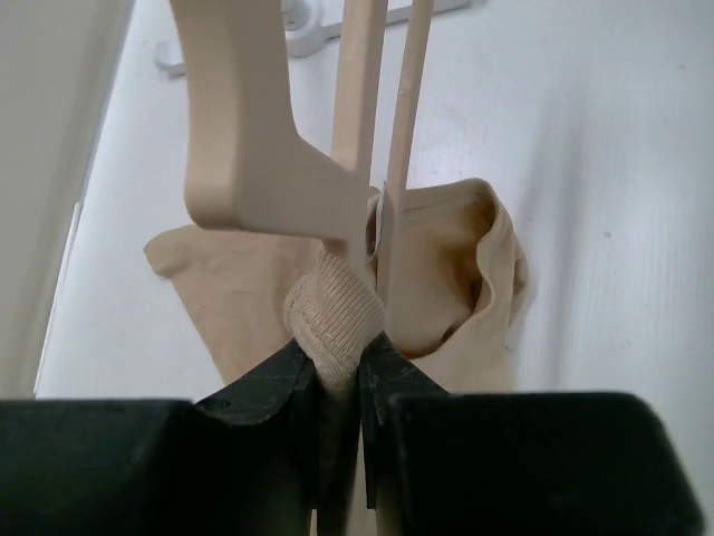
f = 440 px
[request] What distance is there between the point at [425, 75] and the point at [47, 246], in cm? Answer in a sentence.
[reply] The point at [425, 75] and the point at [47, 246] are 49.6 centimeters apart.
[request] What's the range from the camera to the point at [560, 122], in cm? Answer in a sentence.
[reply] The distance from the camera to the point at [560, 122] comes out to 37.1 centimeters.
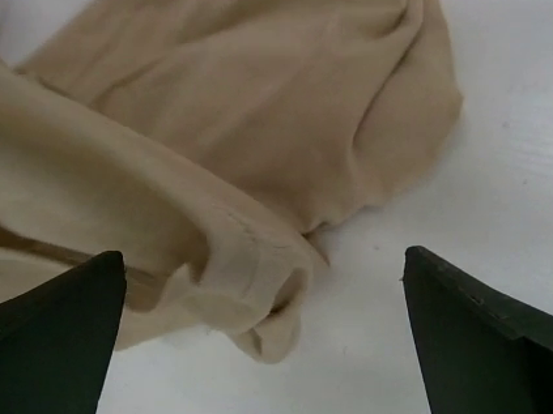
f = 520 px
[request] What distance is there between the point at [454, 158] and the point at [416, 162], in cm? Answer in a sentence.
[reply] The point at [454, 158] and the point at [416, 162] are 1.8 centimeters apart.
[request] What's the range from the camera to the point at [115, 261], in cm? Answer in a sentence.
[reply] The distance from the camera to the point at [115, 261] comes out to 14.3 centimeters.
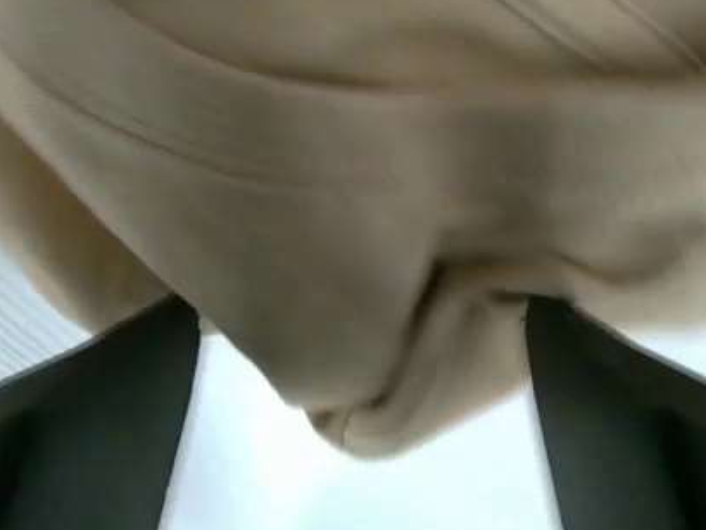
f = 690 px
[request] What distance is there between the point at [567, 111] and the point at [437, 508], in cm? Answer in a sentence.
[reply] The point at [567, 111] and the point at [437, 508] are 16.5 centimeters apart.
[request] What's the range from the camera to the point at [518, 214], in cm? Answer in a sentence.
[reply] The distance from the camera to the point at [518, 214] comes out to 12.4 centimeters.
